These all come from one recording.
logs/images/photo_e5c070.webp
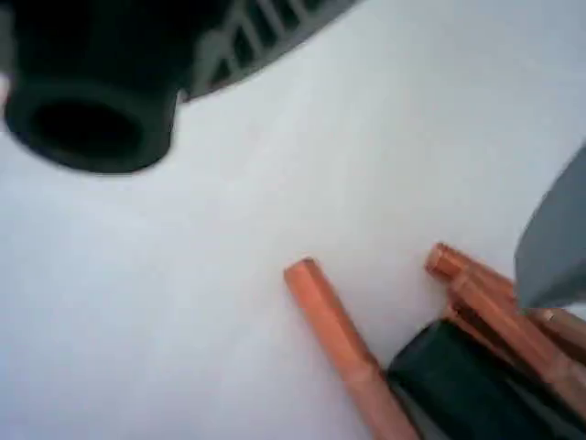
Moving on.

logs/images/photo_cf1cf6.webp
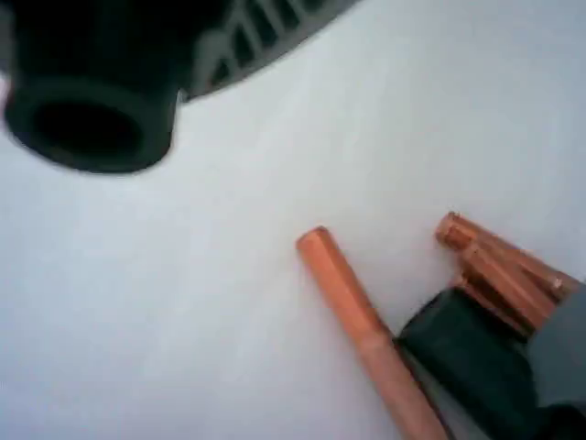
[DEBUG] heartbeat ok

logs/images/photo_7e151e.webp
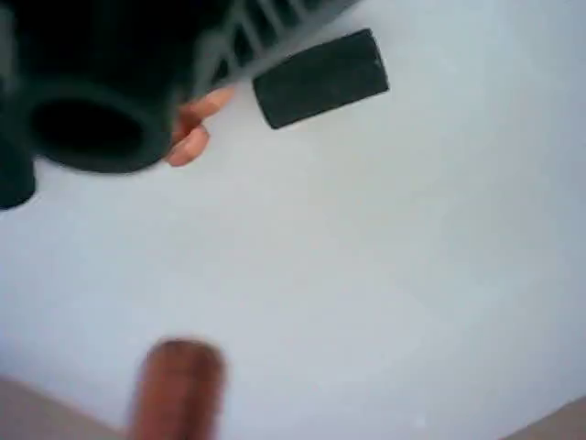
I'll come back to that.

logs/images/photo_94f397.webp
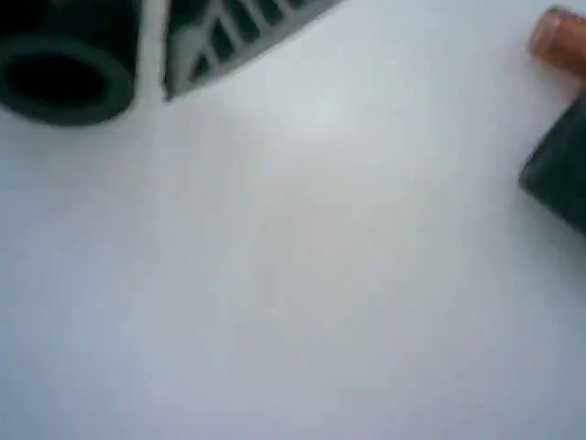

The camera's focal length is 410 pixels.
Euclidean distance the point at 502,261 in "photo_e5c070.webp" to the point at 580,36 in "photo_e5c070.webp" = 124 mm
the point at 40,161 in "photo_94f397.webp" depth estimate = 149 mm
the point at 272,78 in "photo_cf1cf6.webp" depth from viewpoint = 218 mm
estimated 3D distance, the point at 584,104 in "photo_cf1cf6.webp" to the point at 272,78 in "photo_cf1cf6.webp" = 166 mm
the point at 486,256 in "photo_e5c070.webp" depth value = 234 mm
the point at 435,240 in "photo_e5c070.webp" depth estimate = 234 mm
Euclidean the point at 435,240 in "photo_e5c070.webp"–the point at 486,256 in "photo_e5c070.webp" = 30 mm
